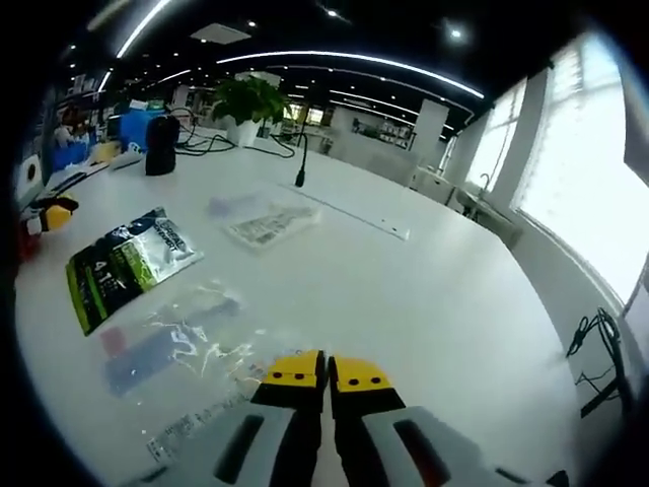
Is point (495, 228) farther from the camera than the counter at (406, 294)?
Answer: yes
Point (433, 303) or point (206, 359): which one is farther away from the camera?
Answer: point (433, 303)
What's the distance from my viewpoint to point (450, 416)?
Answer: 4.8 in
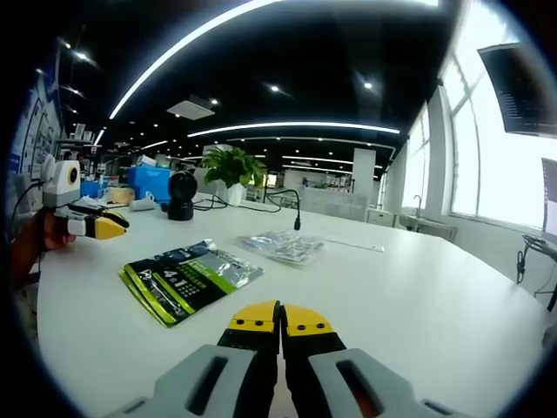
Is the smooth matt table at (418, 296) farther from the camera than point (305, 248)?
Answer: no
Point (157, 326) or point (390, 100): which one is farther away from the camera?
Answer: point (390, 100)
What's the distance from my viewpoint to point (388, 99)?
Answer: 98.1 in
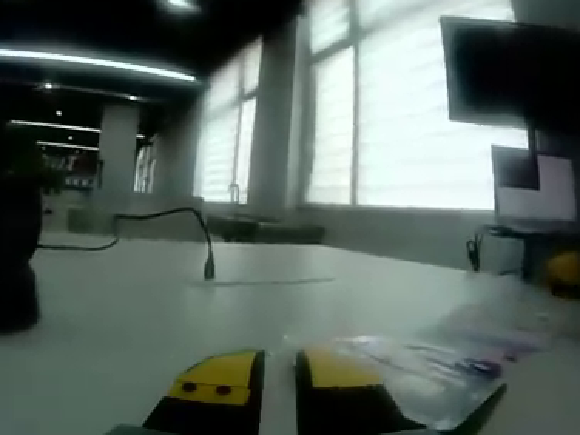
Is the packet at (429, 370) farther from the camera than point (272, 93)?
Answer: no
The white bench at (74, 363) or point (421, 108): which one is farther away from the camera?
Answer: point (421, 108)
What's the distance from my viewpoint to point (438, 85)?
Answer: 59.7 in
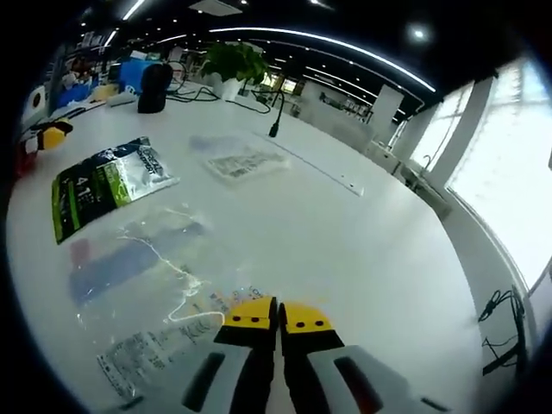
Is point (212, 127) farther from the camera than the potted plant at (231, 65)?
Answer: no
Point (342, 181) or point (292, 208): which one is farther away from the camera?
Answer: point (342, 181)
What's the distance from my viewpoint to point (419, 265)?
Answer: 9.8 in
